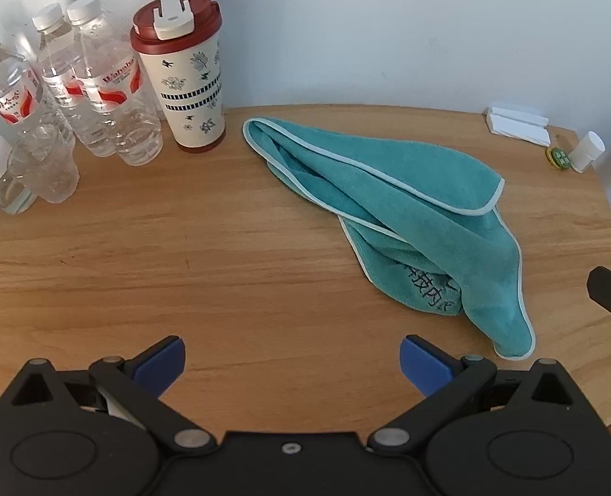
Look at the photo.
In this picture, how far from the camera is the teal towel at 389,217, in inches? Roughly 14.0 in.
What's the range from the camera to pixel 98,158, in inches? Roughly 15.2 in.
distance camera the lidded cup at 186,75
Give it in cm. Roughly 28.2 cm.
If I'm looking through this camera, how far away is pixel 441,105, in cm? Roughly 45.5 cm.
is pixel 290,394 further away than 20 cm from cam Yes.
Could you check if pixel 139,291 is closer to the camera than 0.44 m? Yes.
